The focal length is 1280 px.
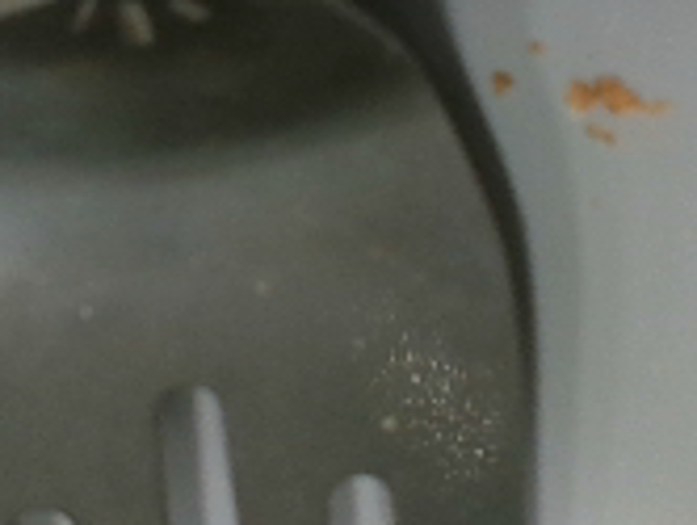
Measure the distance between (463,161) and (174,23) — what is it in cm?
1.9

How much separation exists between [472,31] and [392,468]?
2.9cm

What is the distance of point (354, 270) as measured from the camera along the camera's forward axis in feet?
0.258

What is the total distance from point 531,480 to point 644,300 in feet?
0.050

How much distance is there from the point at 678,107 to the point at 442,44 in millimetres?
15

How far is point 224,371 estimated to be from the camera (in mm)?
80

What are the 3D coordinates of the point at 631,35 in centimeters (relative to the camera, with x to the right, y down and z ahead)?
(1.7, -1.4, 7.7)

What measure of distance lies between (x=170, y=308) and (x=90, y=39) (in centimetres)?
1.7

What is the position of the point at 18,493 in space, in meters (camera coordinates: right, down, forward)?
(-0.021, 0.014, 0.082)

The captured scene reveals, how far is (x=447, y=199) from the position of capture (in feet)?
0.256

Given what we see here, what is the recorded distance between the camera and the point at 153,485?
0.271 feet

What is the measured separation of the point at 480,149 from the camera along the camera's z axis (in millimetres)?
79

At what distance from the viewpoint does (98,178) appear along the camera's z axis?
0.243ft

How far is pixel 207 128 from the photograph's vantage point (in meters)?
0.073

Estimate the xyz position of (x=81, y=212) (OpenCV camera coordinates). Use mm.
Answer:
(-16, -3, 75)

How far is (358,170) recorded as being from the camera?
0.250 feet

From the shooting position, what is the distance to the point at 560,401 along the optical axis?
0.286ft
